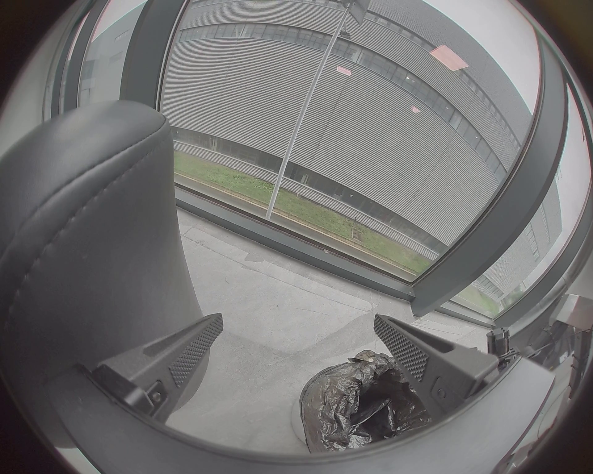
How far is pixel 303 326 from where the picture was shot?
0.452 metres

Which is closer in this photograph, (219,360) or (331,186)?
(219,360)

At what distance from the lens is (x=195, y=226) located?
0.558 metres

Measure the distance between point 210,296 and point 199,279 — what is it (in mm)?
66

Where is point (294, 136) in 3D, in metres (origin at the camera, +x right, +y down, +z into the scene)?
(-0.009, -0.317, 0.446)

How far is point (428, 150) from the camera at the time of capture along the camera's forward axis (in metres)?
0.377

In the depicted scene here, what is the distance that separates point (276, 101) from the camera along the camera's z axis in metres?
0.389

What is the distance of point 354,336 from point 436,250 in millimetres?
512

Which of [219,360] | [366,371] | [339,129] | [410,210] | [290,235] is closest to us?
[366,371]

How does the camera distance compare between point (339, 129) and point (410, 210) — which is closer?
point (339, 129)

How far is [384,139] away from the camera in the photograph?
0.398 metres

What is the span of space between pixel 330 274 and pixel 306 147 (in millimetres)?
481

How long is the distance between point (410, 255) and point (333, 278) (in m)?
0.363

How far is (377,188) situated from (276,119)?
0.395 m

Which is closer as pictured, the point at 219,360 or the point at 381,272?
the point at 219,360

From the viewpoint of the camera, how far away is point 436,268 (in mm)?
596

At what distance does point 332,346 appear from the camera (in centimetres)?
43.1

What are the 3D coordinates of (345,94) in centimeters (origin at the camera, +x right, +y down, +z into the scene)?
(13.5, -40.8, 34.6)

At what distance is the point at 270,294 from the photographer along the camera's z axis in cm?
49.1

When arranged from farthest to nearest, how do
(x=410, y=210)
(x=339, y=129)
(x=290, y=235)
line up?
(x=290, y=235)
(x=410, y=210)
(x=339, y=129)

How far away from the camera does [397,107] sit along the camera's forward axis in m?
0.332

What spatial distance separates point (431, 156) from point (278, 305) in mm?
678

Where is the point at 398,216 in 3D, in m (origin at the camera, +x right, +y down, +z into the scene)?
(0.370, -0.083, 0.531)
